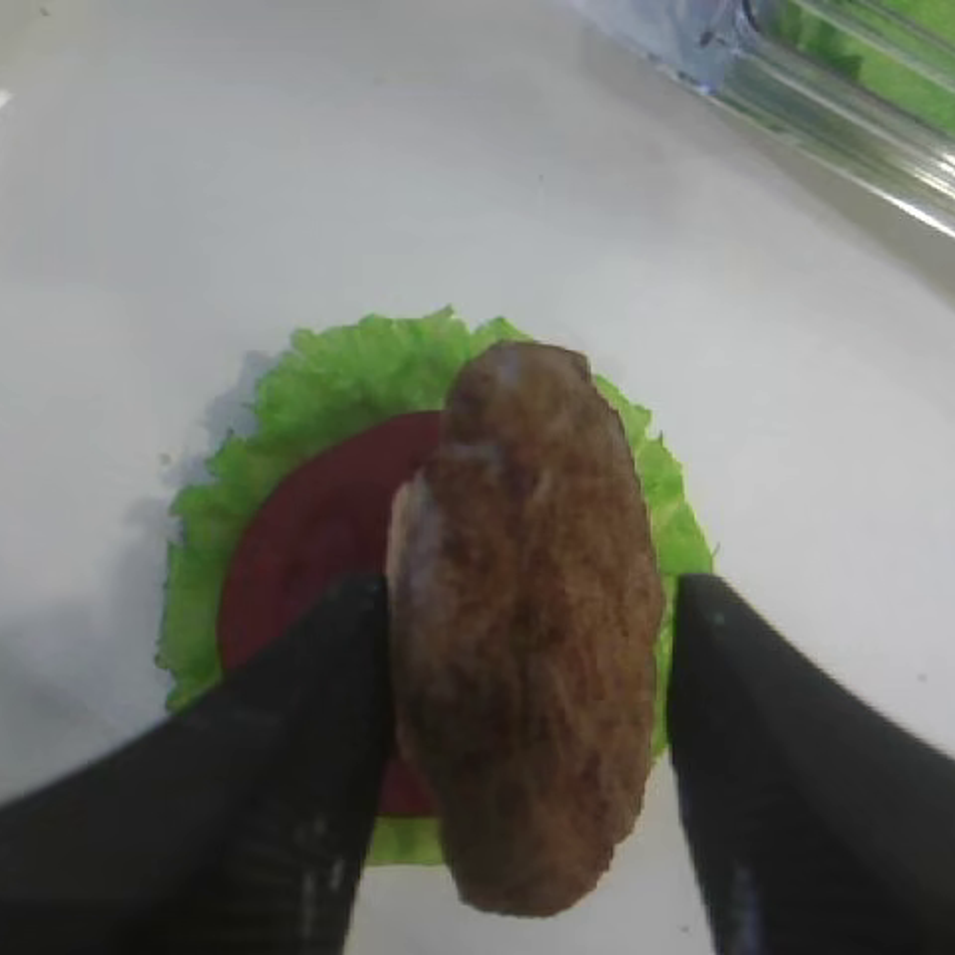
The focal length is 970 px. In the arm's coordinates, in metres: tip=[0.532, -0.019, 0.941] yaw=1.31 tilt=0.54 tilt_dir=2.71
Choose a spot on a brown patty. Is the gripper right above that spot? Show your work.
Brown patty: pixel (526, 637)
Spot straight below the gripper: (535, 646)
Gap right in the image ~ -0.002 m
Gap up in the image ~ 0.001 m
Image right, in the arm's axes = (cos(yaw), sin(yaw)) = (cos(1.31), sin(1.31)) = (0.258, 0.966)
Image up, in the arm's axes = (-sin(yaw), cos(yaw)) = (-0.966, 0.258)
Move = gap right * image right + gap up * image up = -0.002 * (0.258, 0.966) + 0.001 * (-0.966, 0.258) = (-0.001, -0.002) m
Goal = tip + move = (0.532, -0.019) + (-0.001, -0.002) = (0.531, -0.021) m
Length of the move = sqrt((-0.001)**2 + (-0.002)**2) = 0.002 m
Lined up (within 0.02 m)? 0.002 < 0.02, so yes
